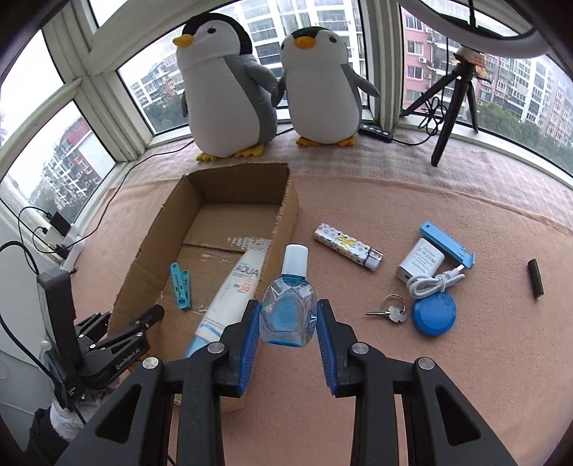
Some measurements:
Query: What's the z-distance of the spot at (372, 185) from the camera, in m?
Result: 0.286 m
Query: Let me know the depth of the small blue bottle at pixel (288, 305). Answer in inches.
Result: 4.3 in
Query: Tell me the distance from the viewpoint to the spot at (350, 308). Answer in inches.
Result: 8.2 in
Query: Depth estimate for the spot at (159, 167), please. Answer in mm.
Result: 466 mm
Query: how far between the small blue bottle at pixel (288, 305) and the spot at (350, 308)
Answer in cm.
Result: 12.3 cm
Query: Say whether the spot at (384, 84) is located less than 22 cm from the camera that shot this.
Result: no
